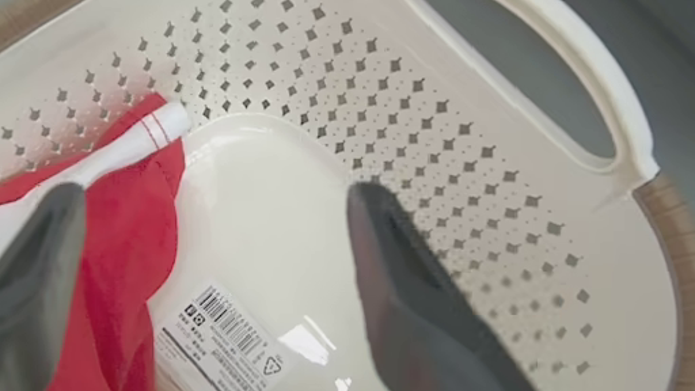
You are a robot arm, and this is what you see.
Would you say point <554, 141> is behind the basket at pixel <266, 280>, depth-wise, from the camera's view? no
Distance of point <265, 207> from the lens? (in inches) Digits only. 13.6
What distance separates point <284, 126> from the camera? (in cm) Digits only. 34.5
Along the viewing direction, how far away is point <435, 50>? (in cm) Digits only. 26.2
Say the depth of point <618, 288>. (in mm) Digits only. 251
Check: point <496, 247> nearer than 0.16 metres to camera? no
